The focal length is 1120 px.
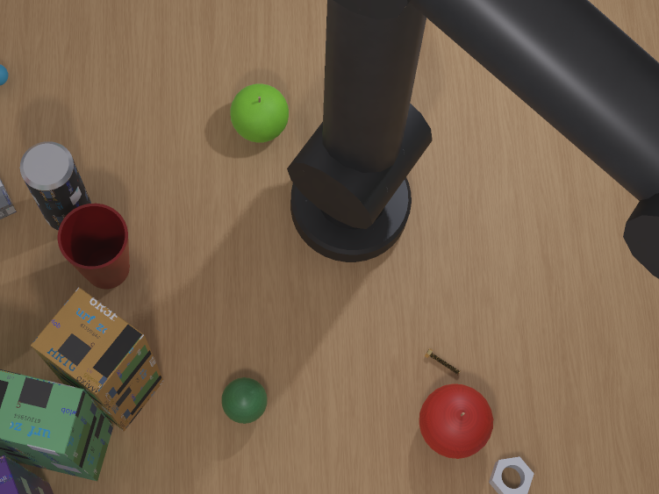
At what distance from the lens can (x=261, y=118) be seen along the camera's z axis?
1.235 m

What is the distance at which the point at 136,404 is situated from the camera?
3.759 feet

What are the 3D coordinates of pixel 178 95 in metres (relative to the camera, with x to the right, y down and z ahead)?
(-0.174, -0.175, 1.300)

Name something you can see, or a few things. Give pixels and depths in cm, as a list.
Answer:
- nut [522,472]: 116.9 cm
- box [100,357]: 99.1 cm
- cup [96,244]: 121.9 cm

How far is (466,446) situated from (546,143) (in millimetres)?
382

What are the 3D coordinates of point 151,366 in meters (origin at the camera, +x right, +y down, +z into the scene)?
(-0.174, 0.117, 1.101)

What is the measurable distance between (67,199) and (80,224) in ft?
0.094

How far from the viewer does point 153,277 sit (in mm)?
1230

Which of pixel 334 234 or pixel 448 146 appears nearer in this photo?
pixel 334 234

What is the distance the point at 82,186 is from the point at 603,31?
0.635 metres

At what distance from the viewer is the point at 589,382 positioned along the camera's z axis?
4.001 feet

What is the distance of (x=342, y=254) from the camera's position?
3.996ft

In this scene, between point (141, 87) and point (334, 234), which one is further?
point (141, 87)

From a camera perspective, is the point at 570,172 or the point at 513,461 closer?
the point at 513,461

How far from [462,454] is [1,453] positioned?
0.457m

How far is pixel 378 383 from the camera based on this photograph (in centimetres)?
120.6

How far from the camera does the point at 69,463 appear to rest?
1040mm

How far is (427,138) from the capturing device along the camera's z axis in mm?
1118
